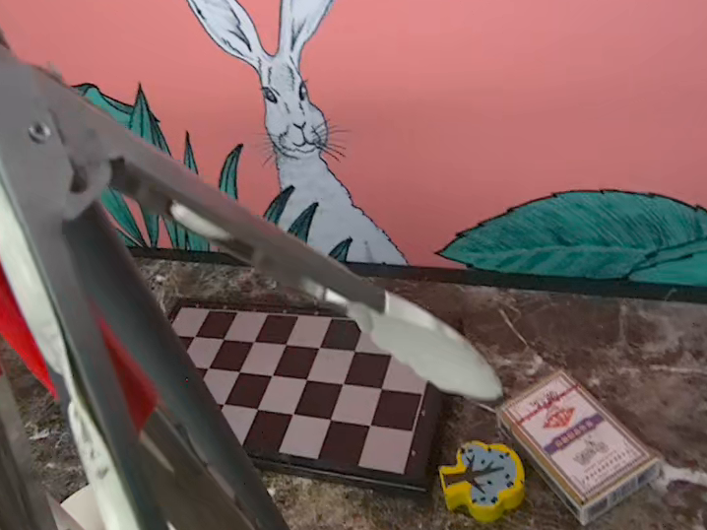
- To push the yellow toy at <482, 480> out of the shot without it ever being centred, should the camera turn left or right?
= left
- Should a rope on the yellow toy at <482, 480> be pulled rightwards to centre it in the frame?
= no
